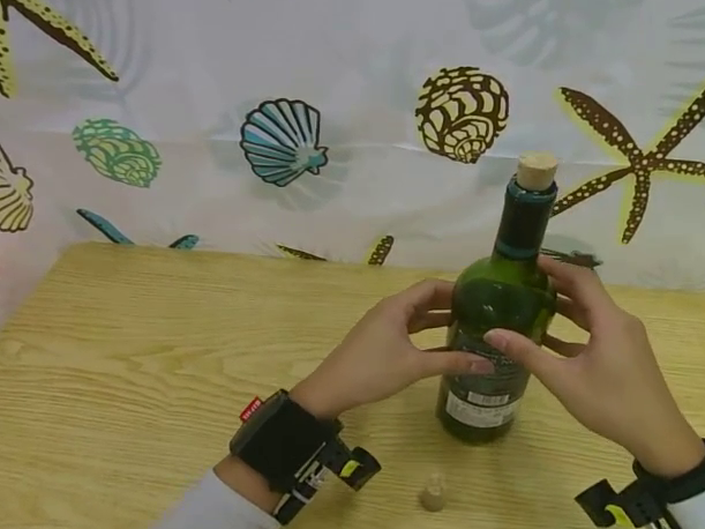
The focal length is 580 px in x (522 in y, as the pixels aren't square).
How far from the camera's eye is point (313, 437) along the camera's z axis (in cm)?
38.0

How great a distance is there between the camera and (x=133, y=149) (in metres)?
0.612

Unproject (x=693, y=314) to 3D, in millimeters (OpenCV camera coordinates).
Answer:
(383, 62, 618)

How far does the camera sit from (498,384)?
428 mm

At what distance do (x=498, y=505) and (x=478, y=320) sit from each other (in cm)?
20.0

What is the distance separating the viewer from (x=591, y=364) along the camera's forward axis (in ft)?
1.110

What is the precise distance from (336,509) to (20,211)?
47.3 centimetres

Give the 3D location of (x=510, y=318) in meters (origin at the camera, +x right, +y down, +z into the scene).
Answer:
(0.109, 0.041, 0.389)

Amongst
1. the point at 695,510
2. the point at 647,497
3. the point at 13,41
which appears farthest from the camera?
the point at 13,41

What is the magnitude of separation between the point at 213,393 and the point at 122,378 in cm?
9.7

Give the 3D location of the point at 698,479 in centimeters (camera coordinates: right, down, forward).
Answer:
(18.7, 12.9, 29.5)

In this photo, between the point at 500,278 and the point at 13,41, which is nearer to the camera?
the point at 500,278

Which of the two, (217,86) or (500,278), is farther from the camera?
(217,86)

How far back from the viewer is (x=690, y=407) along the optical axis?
536 millimetres

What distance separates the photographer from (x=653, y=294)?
2.130ft

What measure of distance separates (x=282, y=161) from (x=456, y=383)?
298mm

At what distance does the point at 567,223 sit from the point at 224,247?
0.393 m

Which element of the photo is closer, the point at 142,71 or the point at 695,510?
the point at 695,510

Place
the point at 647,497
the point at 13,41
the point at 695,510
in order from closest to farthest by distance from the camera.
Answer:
the point at 695,510 < the point at 647,497 < the point at 13,41

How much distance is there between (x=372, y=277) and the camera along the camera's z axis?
0.681m

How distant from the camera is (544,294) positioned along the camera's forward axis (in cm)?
39.0

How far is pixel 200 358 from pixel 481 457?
0.300 metres

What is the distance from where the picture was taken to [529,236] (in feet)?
1.128
